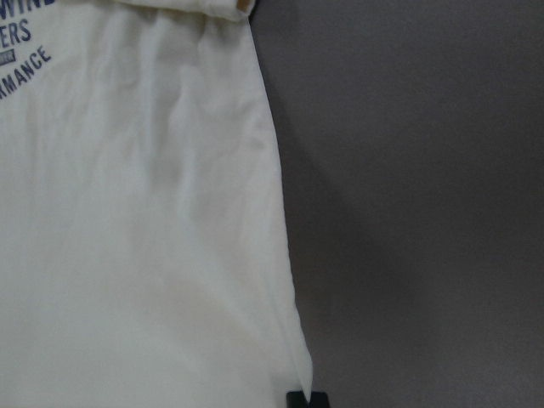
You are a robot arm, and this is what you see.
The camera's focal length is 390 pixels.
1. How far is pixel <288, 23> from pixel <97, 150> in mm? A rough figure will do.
126 millimeters
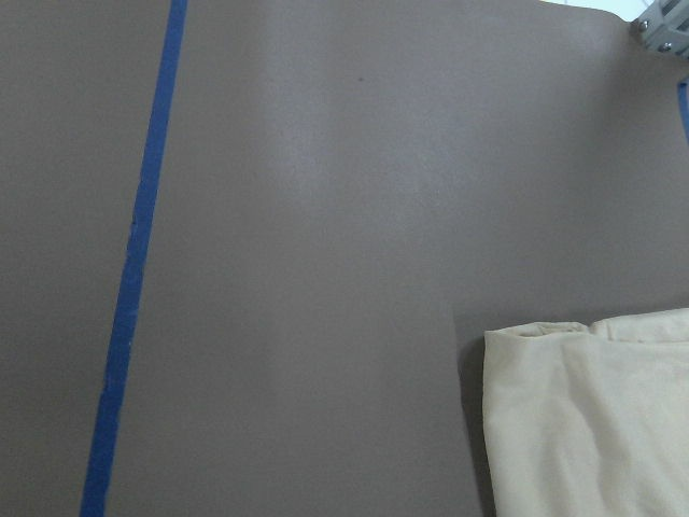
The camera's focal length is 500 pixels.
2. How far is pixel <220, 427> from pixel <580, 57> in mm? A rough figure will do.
379 millimeters
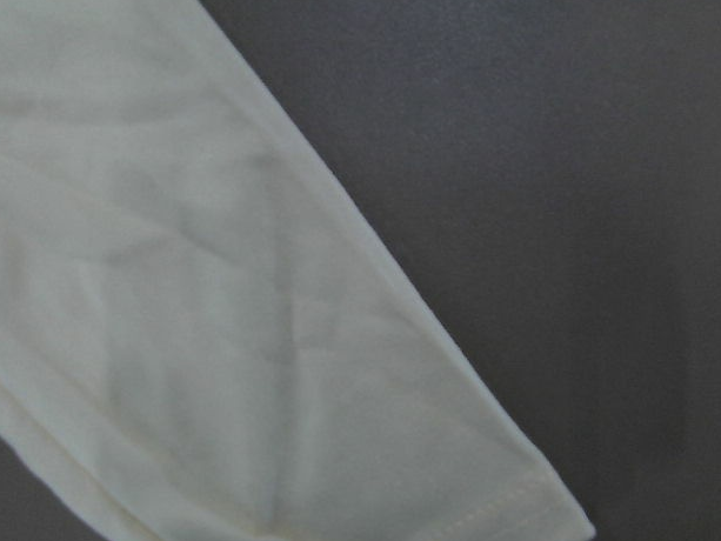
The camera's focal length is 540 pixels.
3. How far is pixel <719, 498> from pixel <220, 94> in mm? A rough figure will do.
175 millimeters
